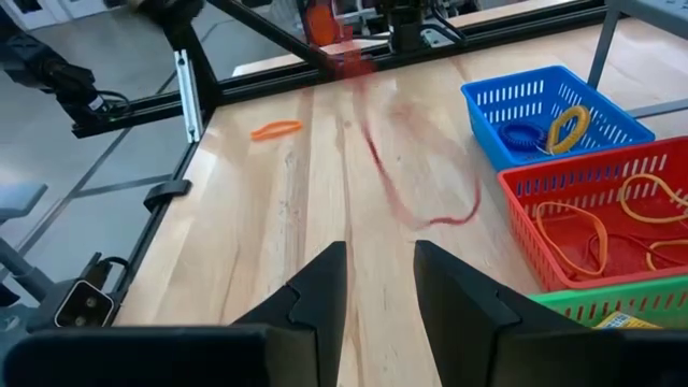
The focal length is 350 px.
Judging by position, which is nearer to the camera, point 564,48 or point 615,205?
point 615,205

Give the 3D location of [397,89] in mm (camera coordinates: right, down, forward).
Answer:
(81, -165, 544)

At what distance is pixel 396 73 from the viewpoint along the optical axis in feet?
1.92

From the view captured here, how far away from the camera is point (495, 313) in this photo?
62 mm

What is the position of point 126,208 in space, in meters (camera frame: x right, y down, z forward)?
(-1.233, 0.073, 1.938)

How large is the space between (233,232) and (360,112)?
256 mm

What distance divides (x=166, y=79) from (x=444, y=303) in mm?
3616

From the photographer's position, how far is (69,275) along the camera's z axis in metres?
1.62

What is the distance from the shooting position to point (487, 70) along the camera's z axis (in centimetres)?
52.9

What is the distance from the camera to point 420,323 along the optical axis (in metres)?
0.26

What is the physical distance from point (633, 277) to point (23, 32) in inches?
32.18

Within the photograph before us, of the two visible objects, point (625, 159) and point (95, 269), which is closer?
point (625, 159)

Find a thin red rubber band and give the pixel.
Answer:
[431, 194]

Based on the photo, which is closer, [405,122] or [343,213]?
[343,213]

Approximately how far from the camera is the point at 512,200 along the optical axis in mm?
261

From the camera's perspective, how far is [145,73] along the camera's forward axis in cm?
331.5

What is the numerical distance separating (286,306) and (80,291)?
12.80 inches

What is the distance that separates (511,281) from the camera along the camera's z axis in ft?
0.90
